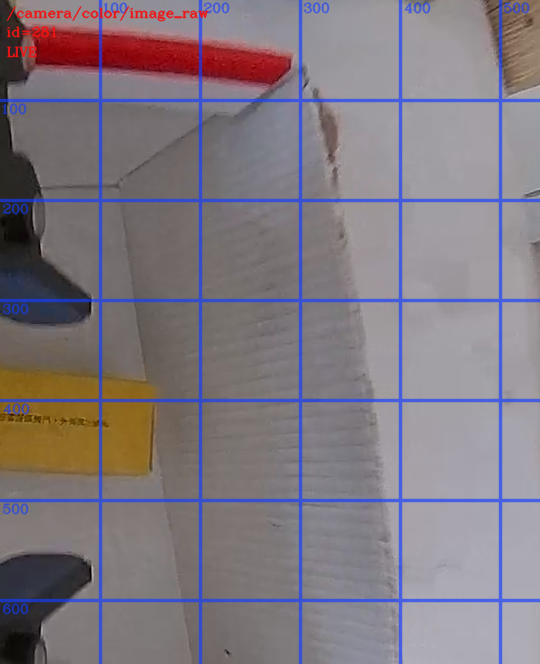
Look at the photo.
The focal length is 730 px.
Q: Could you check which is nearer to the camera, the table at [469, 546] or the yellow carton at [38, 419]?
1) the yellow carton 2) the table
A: 1) the yellow carton
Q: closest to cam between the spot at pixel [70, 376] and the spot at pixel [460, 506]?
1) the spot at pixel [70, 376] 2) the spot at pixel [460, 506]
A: 1) the spot at pixel [70, 376]
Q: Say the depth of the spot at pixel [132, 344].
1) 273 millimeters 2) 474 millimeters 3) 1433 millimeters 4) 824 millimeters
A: 1) 273 millimeters
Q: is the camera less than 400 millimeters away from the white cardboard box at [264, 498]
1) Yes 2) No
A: 1) Yes
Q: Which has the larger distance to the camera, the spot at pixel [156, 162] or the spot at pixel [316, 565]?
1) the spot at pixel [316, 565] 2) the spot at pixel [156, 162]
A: 2) the spot at pixel [156, 162]
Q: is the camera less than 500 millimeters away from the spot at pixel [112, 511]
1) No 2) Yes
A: 2) Yes
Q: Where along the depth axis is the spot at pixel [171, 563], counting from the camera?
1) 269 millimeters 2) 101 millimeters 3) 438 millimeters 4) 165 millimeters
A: 1) 269 millimeters
